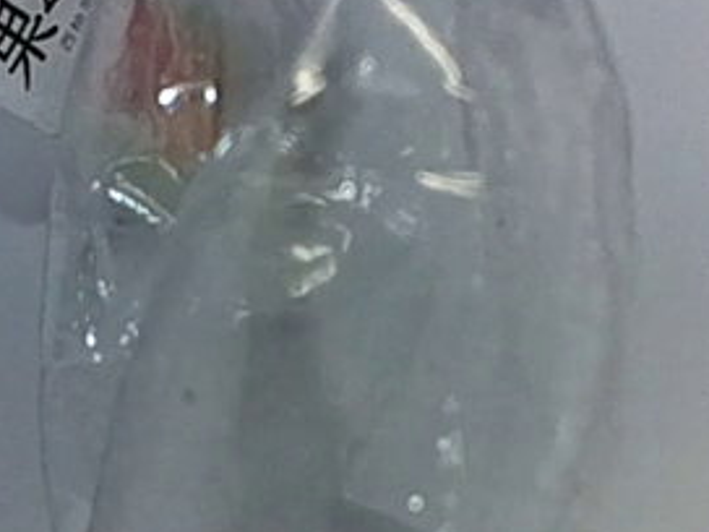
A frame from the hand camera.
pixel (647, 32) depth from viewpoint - 30.9 centimetres
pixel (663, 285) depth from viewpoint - 27.2 centimetres
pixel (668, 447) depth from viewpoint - 25.3 centimetres
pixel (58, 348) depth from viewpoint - 38.5 centimetres
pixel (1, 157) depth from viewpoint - 47.8 centimetres
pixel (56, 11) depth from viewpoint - 28.6 centimetres
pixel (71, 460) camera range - 36.1 centimetres
